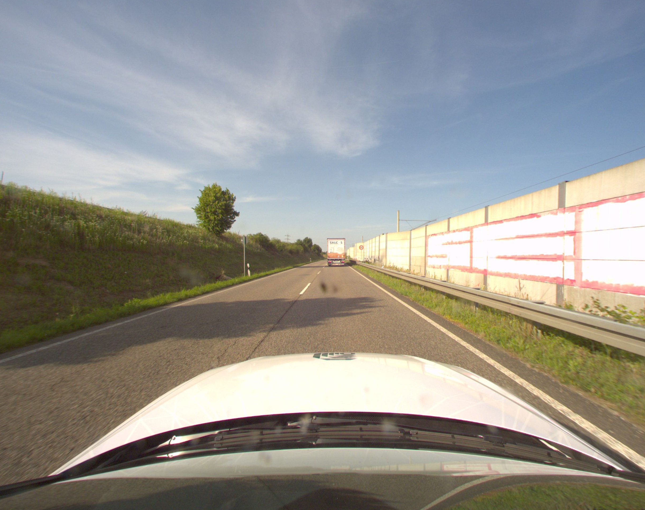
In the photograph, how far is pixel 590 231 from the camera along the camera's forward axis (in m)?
8.87

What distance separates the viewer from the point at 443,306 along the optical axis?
6.83m

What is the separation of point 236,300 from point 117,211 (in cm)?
1478

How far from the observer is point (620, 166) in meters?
7.90

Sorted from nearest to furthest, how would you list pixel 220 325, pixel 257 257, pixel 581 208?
pixel 220 325 < pixel 581 208 < pixel 257 257

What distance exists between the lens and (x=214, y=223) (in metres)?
29.2

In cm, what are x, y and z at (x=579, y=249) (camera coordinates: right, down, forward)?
(956, -20, 926)

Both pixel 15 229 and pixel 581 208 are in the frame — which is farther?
pixel 15 229

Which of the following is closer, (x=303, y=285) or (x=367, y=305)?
(x=367, y=305)

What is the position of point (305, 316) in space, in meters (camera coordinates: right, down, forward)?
(-0.44, 1.56, 6.58)

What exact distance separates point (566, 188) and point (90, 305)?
57.7 ft

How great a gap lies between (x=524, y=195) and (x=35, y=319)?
1850 cm

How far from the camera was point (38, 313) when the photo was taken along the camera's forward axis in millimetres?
7253

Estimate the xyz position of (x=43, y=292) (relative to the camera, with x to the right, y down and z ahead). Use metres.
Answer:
(-8.39, 1.11, 8.03)

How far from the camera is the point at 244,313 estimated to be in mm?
6946

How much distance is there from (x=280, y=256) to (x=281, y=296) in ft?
129

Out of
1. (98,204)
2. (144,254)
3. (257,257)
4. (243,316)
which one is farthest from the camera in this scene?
(257,257)

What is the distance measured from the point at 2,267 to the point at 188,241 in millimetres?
13130

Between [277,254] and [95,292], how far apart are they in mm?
39015

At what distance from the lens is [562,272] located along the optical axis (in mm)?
9906

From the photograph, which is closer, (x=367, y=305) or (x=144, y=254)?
(x=367, y=305)

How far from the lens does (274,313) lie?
23.0 feet

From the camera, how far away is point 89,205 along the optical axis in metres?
15.2
